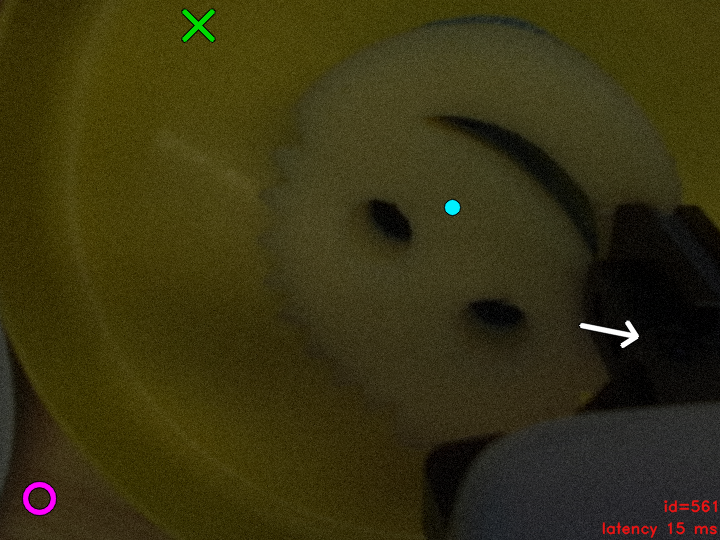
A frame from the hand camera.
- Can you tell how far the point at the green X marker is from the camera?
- about 7.7 inches
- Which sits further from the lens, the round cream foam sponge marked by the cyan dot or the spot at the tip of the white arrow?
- the round cream foam sponge marked by the cyan dot
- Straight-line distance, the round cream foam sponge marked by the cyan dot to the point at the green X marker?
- about 3.6 inches
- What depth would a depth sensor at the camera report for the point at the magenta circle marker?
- about 10.4 inches
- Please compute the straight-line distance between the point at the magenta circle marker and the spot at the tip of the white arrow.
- about 9.1 inches
